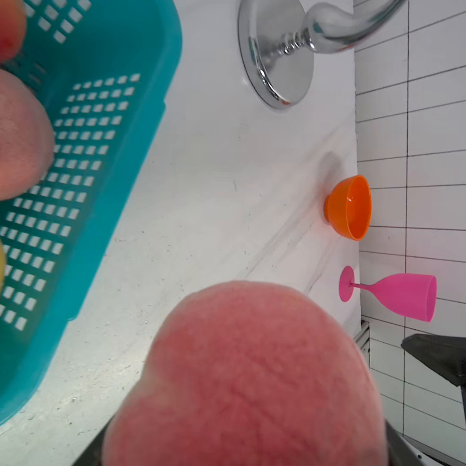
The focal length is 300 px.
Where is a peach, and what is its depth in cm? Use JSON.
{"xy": [248, 422], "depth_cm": 6.1}
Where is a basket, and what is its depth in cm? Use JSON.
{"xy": [96, 62], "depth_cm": 22.3}
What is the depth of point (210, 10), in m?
0.347
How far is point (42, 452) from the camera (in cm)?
25.9
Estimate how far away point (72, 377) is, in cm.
27.2
